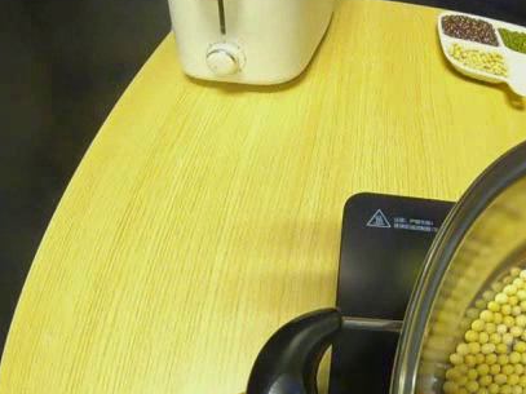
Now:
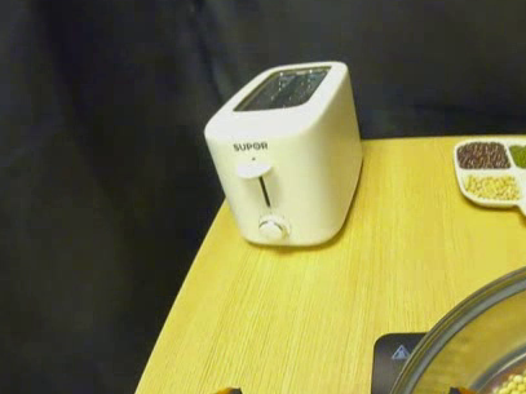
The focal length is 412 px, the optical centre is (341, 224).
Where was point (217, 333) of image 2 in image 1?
[139, 184]
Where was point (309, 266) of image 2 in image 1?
[260, 110]
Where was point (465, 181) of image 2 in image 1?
[450, 48]
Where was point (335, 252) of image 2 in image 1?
[292, 97]
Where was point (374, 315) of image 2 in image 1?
[335, 174]
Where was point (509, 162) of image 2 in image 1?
[498, 41]
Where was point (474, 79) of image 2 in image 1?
out of view
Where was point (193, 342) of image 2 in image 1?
[108, 194]
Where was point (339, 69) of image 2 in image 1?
out of view
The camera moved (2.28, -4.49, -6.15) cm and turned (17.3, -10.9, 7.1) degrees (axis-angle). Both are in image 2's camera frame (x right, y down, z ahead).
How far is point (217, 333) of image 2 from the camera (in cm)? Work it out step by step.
Same point in image 1: (139, 184)
Lens distortion: too large to triangulate
Depth by eye ≈ 35.1 cm
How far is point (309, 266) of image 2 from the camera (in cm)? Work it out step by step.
Same point in image 1: (260, 110)
Lens distortion: too large to triangulate
Depth by eye ≈ 41.4 cm
